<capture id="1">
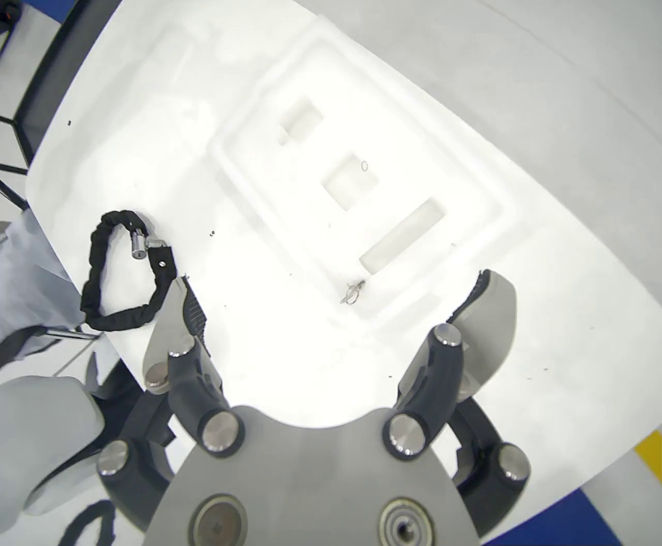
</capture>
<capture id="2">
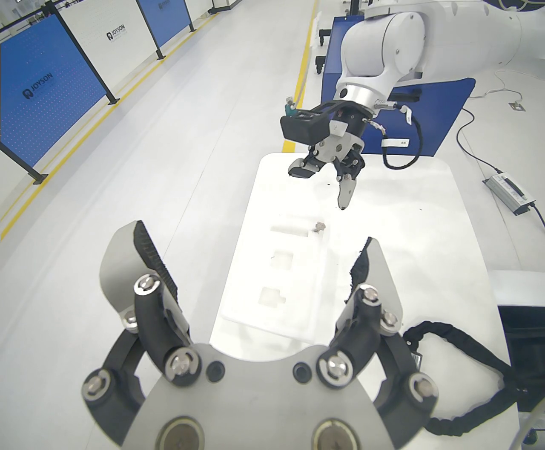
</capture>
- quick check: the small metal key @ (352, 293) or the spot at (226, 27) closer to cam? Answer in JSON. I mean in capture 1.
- {"result": "small metal key @ (352, 293)"}
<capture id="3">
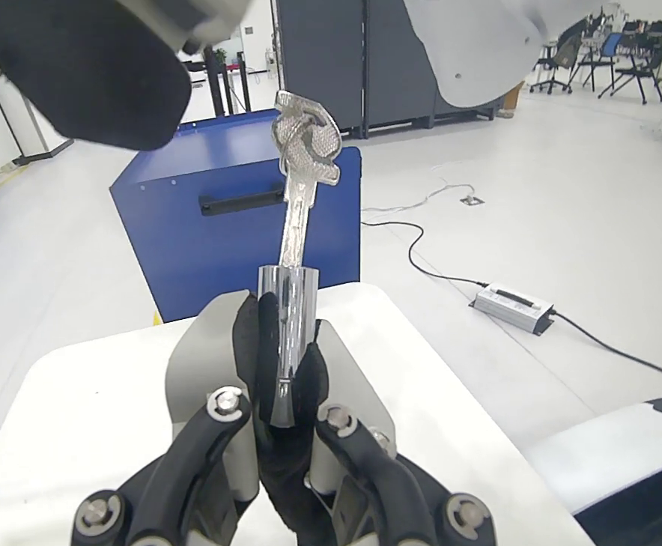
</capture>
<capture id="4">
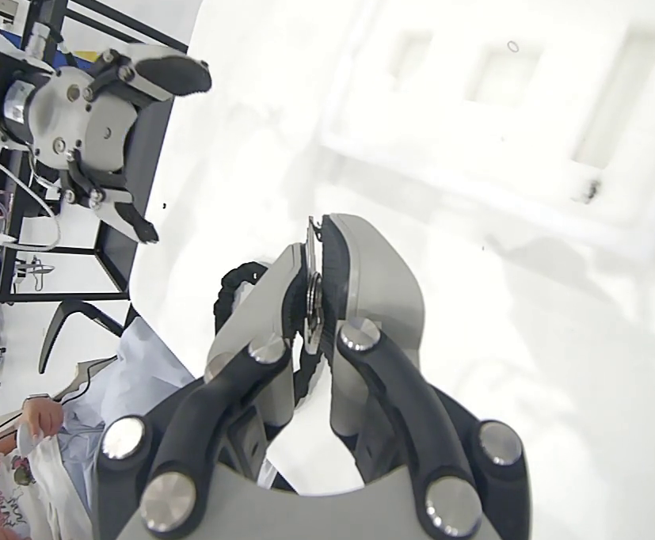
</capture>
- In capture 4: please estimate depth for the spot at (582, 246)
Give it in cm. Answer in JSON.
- {"result_cm": 28.4}
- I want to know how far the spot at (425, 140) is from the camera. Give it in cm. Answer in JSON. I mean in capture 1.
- {"result_cm": 24.4}
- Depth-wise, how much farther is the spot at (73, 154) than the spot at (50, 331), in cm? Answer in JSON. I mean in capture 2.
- {"result_cm": 104.0}
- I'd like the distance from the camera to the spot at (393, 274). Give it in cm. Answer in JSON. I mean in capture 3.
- {"result_cm": 185.6}
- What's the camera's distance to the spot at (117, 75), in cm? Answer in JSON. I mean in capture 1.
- {"result_cm": 39.4}
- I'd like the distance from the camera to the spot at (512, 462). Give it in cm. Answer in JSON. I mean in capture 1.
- {"result_cm": 6.3}
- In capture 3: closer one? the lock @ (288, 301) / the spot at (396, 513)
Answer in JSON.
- {"result": "spot at (396, 513)"}
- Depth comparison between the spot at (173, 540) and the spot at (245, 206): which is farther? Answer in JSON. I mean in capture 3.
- {"result": "spot at (245, 206)"}
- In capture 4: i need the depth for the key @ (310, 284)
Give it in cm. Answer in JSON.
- {"result_cm": 11.8}
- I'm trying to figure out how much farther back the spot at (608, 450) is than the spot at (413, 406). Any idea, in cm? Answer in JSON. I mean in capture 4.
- {"result_cm": 19.4}
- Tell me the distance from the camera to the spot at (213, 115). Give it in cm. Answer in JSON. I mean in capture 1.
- {"result_cm": 34.6}
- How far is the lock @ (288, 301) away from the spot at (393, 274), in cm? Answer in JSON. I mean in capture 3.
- {"result_cm": 177.8}
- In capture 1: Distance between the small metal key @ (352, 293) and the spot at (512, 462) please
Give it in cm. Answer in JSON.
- {"result_cm": 20.6}
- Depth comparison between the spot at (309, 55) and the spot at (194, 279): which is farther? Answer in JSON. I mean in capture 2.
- {"result": "spot at (309, 55)"}
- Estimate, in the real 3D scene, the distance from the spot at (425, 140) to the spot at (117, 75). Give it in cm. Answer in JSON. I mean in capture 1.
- {"result_cm": 52.5}
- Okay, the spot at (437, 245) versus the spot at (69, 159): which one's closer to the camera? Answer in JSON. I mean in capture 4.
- {"result": "spot at (69, 159)"}
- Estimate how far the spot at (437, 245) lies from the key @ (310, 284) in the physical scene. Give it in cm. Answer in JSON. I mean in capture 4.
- {"result_cm": 26.3}
